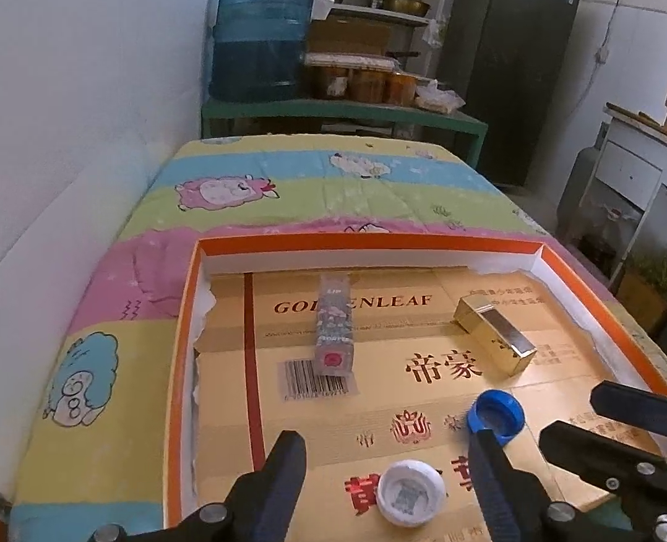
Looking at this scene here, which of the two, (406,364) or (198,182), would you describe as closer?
(406,364)

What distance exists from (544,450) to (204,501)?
0.147 m

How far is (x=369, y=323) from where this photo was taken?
24.2cm

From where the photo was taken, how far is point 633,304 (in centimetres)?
104.2

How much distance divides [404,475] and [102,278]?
0.273 m

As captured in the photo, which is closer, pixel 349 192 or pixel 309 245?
pixel 309 245

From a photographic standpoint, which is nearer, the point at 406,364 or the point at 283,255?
the point at 406,364

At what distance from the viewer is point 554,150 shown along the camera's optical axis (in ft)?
6.549

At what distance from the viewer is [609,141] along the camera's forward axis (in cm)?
113.4

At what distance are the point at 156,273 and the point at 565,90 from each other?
2.458 metres

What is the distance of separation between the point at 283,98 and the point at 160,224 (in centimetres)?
72.9

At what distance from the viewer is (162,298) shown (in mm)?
255

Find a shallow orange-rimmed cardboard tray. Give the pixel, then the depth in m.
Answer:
(179, 354), 0.176 m

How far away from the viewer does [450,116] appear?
102.4 cm

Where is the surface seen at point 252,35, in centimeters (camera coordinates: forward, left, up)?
(85.0, 23.3, 62.8)

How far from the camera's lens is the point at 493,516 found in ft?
0.242

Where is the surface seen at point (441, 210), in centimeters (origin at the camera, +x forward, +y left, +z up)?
(42.8, -12.3, 7.3)

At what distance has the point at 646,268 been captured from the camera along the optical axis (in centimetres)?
102.0

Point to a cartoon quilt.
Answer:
[159, 255]
